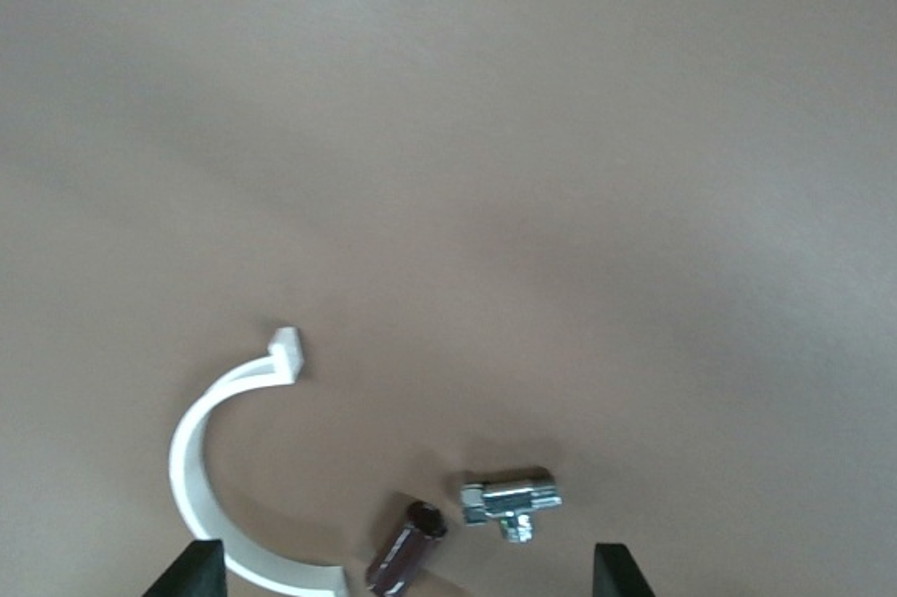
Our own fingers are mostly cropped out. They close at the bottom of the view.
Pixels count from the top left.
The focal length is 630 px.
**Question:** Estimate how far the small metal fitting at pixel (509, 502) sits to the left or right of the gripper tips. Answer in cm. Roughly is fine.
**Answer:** 5 cm to the right

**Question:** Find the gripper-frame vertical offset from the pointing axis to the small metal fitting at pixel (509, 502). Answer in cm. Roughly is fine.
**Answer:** 5 cm down

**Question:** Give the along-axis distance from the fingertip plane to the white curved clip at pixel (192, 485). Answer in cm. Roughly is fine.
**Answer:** 23 cm

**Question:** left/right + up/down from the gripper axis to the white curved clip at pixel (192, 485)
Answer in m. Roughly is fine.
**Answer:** 0.15 m to the left; 0.05 m down

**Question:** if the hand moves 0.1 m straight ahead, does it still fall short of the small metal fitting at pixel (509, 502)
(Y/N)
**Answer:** Y

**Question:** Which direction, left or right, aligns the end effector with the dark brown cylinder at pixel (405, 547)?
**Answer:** Left

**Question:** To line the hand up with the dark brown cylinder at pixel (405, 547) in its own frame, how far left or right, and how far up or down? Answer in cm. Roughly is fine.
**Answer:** 2 cm to the left; 8 cm down

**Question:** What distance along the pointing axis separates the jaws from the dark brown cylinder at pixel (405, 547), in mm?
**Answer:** 214 mm

